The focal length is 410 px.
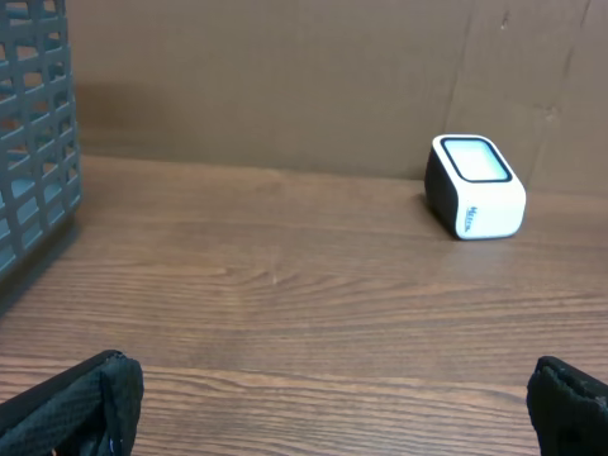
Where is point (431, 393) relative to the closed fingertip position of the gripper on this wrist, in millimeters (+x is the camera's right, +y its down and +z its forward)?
(86, 85, 193)

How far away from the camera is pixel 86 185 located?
545 millimetres

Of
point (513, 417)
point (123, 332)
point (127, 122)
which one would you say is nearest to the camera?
point (513, 417)

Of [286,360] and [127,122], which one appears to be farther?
[127,122]

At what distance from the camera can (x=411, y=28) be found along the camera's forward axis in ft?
1.707

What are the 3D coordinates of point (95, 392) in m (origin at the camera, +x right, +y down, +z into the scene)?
(-0.041, 0.033, 0.084)

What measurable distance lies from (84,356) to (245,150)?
0.388 meters

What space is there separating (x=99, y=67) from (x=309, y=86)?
291mm

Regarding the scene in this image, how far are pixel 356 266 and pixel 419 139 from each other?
0.268 meters

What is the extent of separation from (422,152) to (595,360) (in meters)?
0.362

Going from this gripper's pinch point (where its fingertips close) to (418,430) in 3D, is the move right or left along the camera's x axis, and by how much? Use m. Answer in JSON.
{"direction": "right", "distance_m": 0.070}

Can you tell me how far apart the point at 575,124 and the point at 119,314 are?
61.8 cm

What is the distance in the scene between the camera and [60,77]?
0.357 metres

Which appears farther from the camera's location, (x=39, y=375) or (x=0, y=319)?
(x=0, y=319)

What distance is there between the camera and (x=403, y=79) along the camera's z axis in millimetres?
552

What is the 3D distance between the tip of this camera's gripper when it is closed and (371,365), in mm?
229

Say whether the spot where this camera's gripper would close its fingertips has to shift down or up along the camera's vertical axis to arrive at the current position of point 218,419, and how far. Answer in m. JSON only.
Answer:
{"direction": "down", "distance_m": 0.089}

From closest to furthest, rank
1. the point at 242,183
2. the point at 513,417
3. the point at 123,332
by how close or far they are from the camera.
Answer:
1. the point at 513,417
2. the point at 123,332
3. the point at 242,183

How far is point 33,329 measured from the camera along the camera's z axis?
32.5 cm

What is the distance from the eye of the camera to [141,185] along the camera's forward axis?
0.554 metres

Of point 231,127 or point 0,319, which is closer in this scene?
point 0,319

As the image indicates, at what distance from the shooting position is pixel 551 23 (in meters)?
0.501

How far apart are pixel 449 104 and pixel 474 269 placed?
25.9 centimetres

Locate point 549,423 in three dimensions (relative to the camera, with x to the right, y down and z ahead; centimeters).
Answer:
(5.2, 4.2, 8.4)

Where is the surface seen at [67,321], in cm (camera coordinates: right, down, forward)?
(-18.6, 7.4, 33.6)

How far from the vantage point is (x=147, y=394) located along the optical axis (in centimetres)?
28.0

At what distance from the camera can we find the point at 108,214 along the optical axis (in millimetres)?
484
